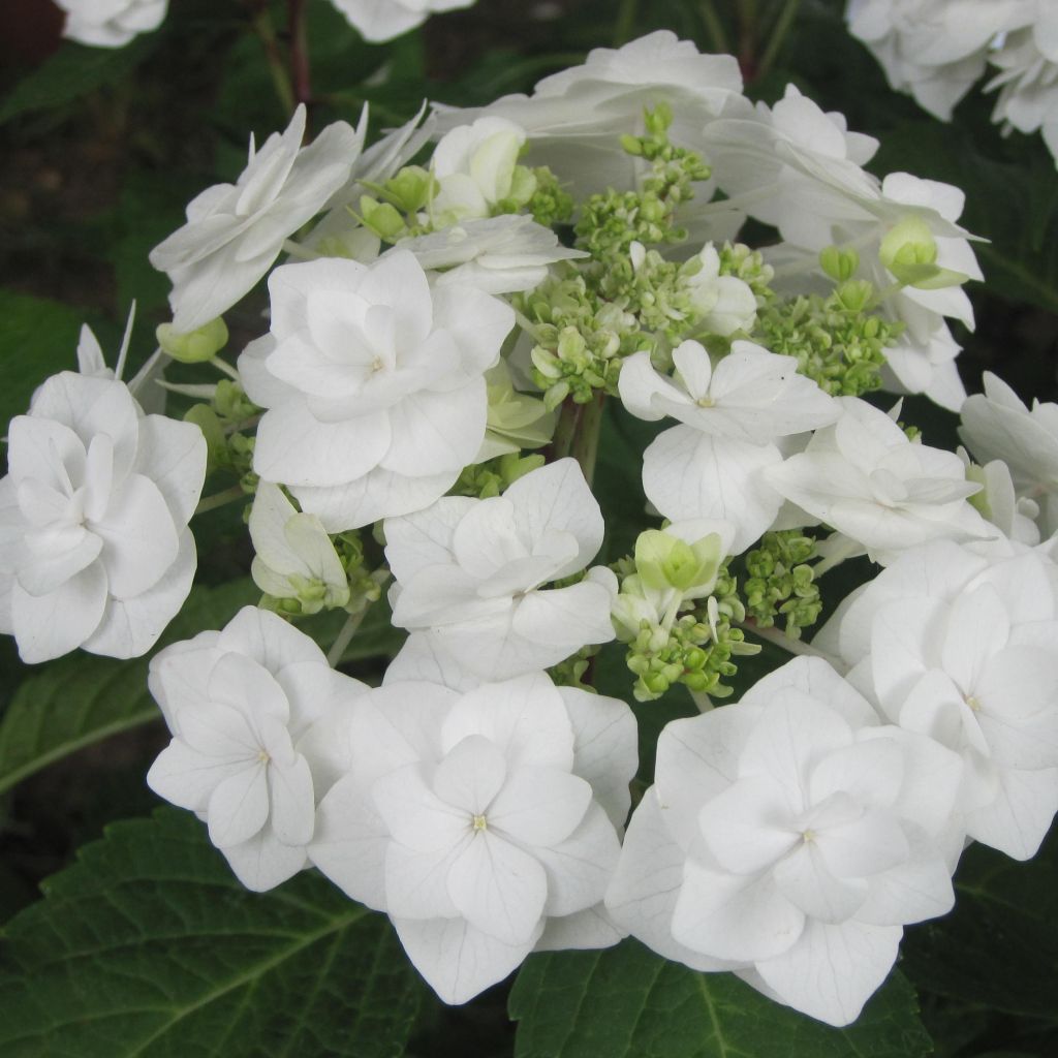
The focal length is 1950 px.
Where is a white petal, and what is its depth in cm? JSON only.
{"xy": [833, 969], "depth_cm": 27.8}
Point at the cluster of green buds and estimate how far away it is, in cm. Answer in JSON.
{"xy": [678, 616], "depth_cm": 29.3}
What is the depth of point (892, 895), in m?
0.273
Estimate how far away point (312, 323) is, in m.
0.292
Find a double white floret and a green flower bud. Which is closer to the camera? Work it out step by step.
Double white floret: pixel (790, 842), depth ≈ 27.0 cm
Green flower bud: pixel (193, 342), depth ≈ 31.8 cm
Comparison: 27.0 < 31.8
Closer to the camera: double white floret
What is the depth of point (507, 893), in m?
0.275
